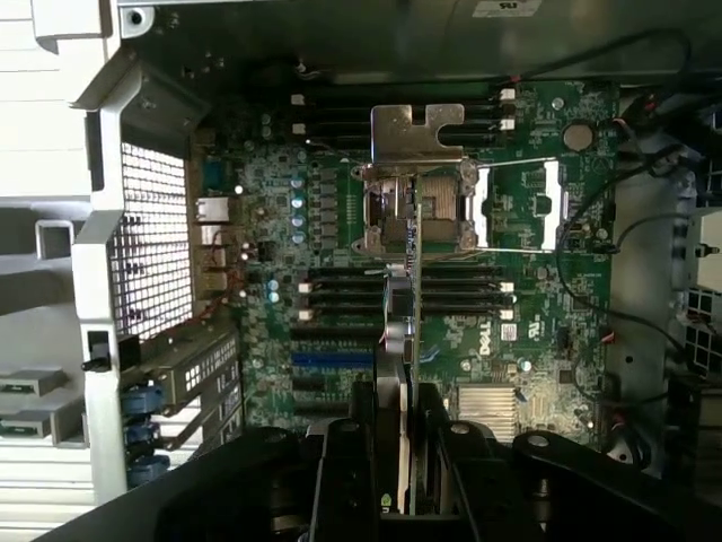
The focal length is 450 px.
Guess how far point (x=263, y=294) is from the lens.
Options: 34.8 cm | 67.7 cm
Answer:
34.8 cm
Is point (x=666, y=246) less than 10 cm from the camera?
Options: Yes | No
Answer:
No
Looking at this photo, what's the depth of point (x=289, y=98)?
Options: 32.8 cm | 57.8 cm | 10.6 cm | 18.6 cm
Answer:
32.8 cm
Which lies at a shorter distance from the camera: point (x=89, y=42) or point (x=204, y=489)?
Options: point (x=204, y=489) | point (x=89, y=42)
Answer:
point (x=204, y=489)
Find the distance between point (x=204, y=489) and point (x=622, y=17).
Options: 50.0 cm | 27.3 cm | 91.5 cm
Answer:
27.3 cm
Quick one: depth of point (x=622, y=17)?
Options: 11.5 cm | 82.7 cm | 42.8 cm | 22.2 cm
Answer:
22.2 cm
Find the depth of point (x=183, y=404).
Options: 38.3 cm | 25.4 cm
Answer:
25.4 cm
